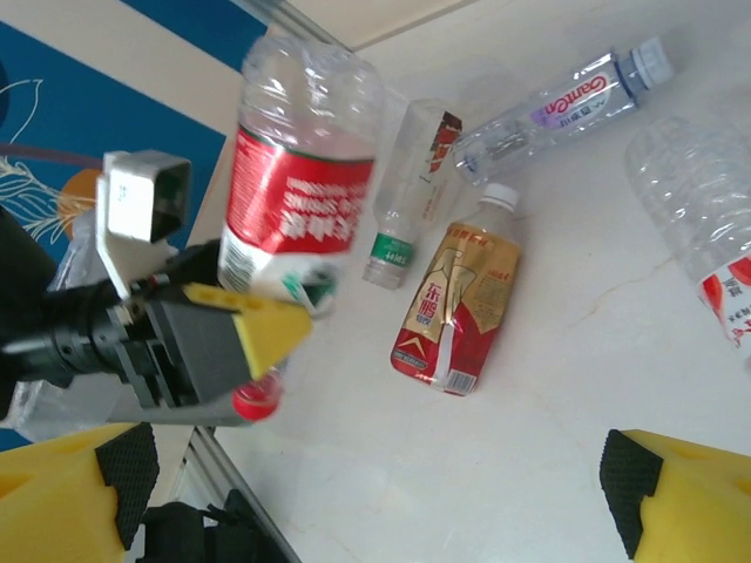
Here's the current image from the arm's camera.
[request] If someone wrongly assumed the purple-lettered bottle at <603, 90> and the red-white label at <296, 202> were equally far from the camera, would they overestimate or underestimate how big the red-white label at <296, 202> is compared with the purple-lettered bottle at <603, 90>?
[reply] overestimate
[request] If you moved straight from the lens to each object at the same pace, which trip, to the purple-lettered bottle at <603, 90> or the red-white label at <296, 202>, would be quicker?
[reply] the red-white label
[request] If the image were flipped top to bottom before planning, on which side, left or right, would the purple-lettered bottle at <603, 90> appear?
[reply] right
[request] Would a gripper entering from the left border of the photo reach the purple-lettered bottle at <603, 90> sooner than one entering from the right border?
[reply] no
